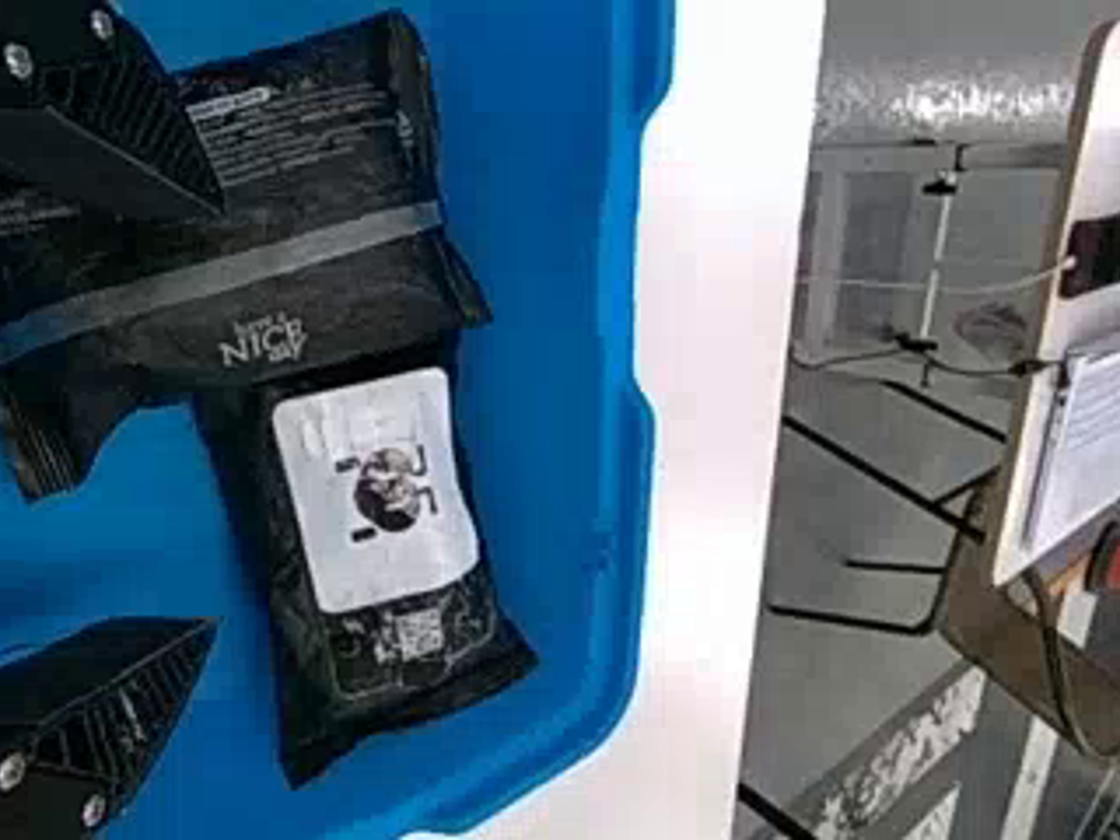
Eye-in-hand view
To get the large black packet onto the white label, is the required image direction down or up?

down

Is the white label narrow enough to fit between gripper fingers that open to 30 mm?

No

